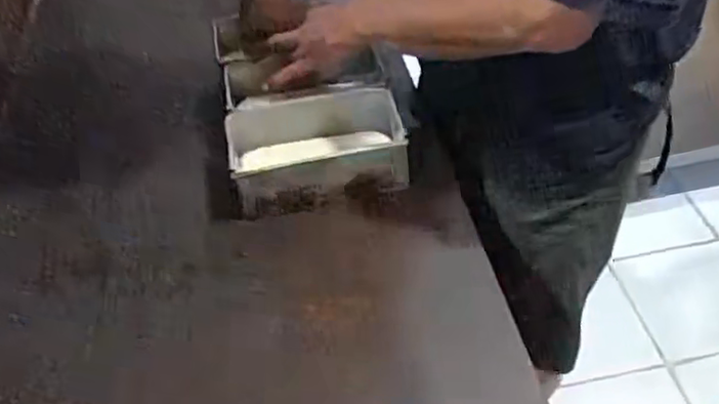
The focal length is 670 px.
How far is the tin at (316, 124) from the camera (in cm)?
79.5
